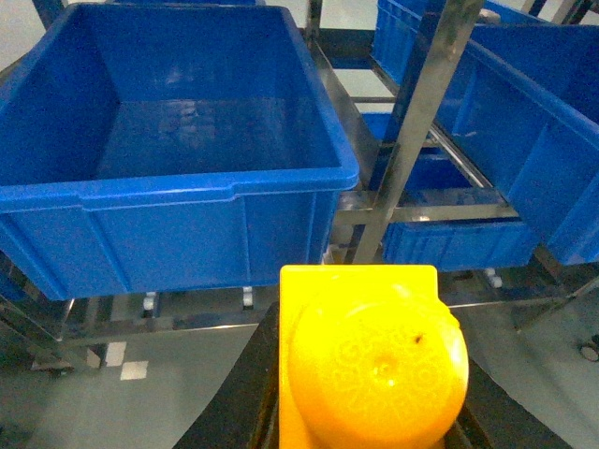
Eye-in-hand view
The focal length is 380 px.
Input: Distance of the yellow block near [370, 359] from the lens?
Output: 0.062 metres
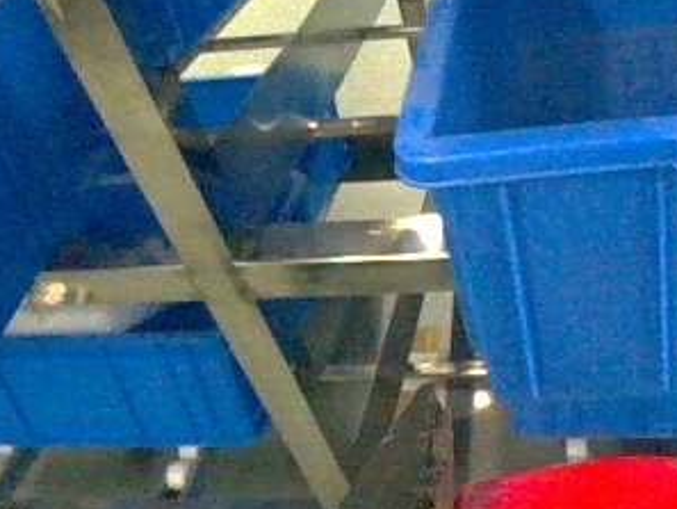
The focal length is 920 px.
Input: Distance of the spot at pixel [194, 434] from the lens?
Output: 1.084 metres
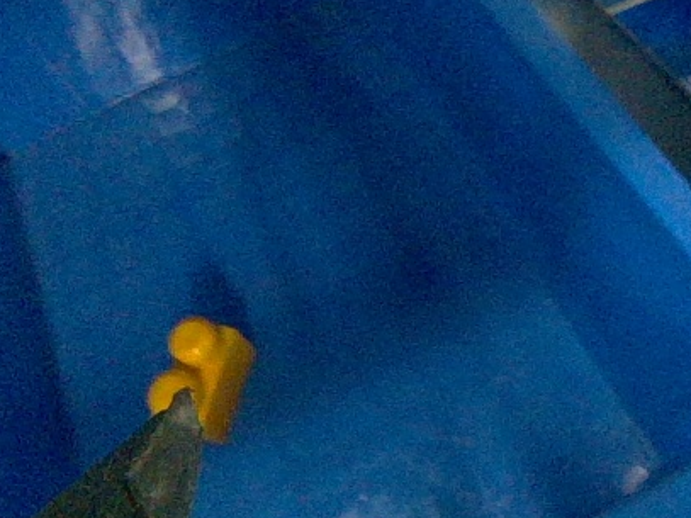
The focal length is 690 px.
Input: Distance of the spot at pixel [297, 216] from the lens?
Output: 0.486 metres
